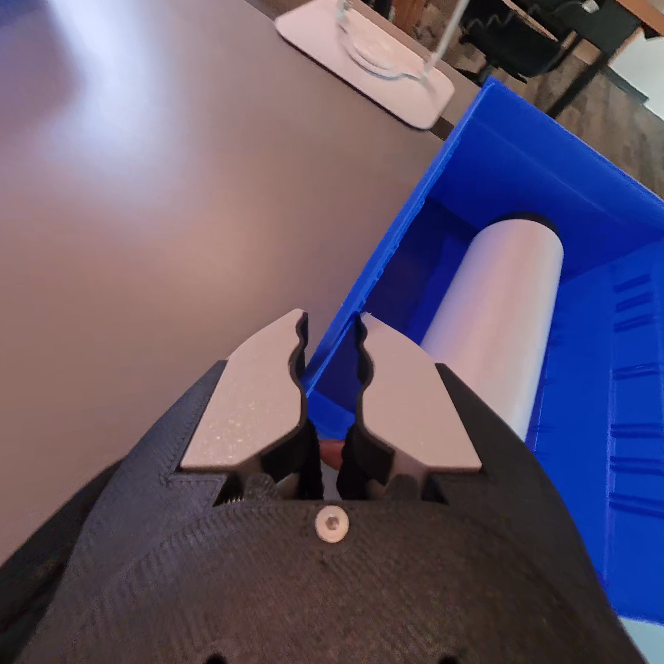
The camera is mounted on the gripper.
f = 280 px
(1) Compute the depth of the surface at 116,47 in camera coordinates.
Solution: Roughly 254 mm.
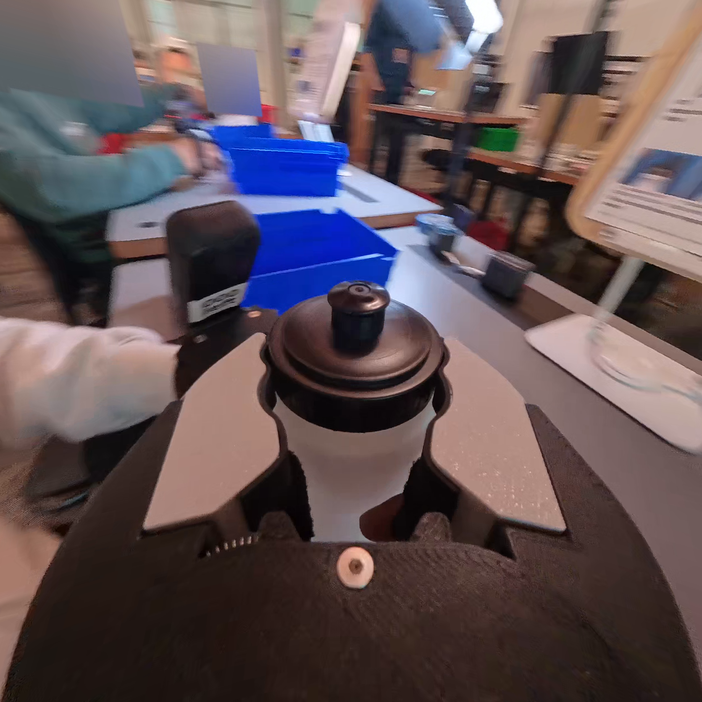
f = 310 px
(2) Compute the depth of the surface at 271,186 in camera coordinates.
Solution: Roughly 828 mm.
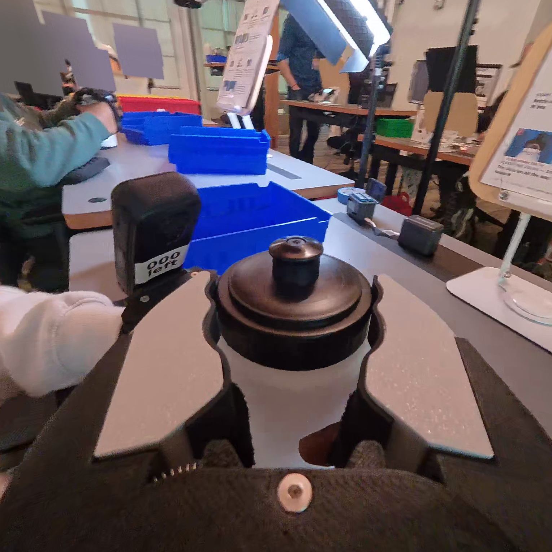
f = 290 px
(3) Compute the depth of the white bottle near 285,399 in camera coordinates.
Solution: Roughly 299 mm.
